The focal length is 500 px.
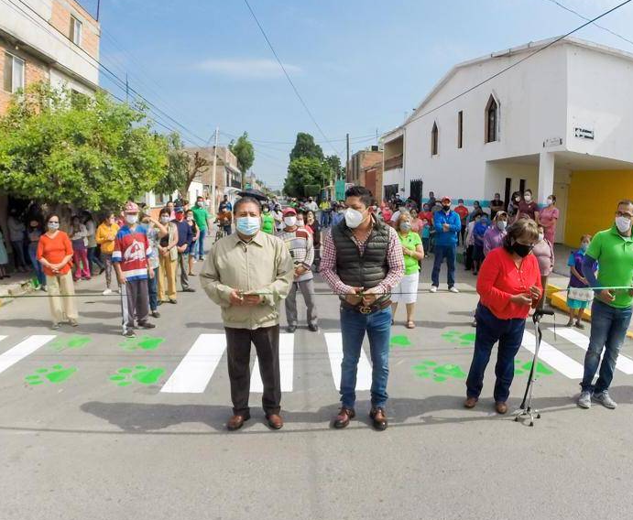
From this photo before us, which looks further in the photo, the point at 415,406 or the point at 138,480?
the point at 415,406

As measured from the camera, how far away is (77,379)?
553 cm

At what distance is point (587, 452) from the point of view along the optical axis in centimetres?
384

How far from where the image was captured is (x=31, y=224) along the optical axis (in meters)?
11.4

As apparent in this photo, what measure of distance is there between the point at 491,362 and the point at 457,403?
4.78 feet

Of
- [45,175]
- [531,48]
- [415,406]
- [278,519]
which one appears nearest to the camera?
[278,519]

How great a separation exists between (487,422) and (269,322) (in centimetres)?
211

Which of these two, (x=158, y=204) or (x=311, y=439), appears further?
(x=158, y=204)

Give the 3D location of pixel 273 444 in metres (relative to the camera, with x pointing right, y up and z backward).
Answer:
(-0.34, -1.47, -3.99)

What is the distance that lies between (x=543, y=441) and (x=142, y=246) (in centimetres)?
594

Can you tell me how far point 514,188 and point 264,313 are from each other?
50.3ft

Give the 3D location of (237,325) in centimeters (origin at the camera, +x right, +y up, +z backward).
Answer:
(-65, -54, -415)

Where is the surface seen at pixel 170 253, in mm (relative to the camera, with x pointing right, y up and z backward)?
(-2724, 132, -9330)

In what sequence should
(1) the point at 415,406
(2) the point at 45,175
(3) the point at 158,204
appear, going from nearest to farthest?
(1) the point at 415,406 → (2) the point at 45,175 → (3) the point at 158,204

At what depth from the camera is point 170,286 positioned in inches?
377

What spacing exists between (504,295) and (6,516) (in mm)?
3895

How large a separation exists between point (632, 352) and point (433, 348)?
8.69 ft

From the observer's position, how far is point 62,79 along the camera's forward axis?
15.7m

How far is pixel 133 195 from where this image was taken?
41.4ft

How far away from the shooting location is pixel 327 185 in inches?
2562

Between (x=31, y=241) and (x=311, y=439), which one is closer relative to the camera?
(x=311, y=439)

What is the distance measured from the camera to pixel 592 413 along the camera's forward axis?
459cm

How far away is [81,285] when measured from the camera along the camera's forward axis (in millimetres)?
11673
